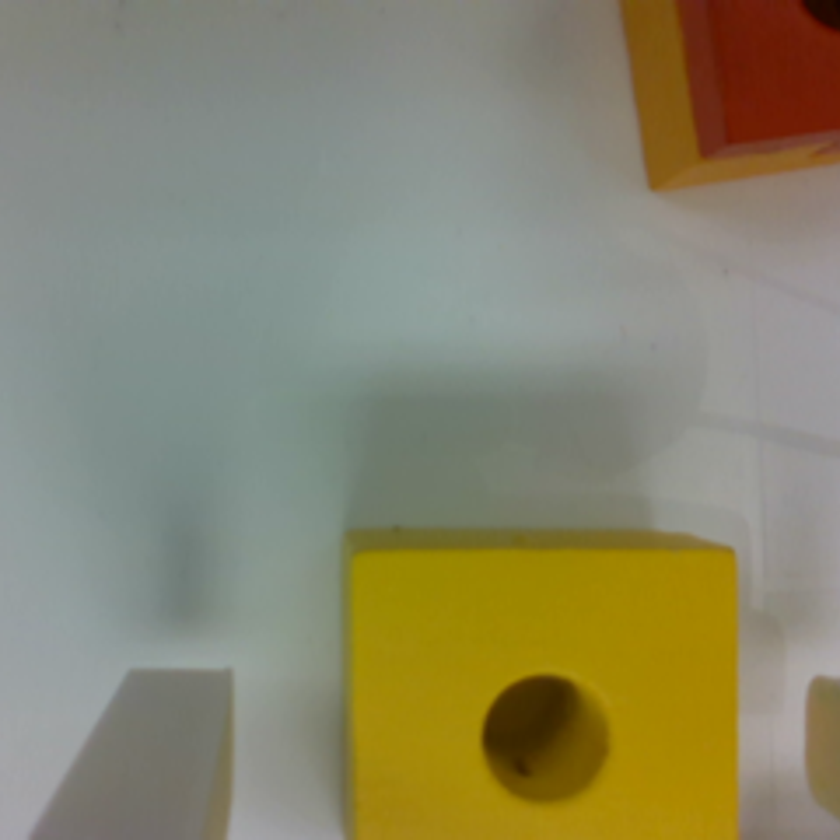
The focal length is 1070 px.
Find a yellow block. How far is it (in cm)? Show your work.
Pixel: (547, 677)
Edges: (351, 685), (736, 685)
Size in pixels = 736 - 351 = 385 px
Actual size ≈ 5.0 cm
Depth = focal length · actual size / size in pixels = 1070 · 5.0 / 385 = 13.9 cm
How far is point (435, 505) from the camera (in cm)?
16.8
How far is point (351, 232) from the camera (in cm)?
16.7
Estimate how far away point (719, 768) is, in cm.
14.0
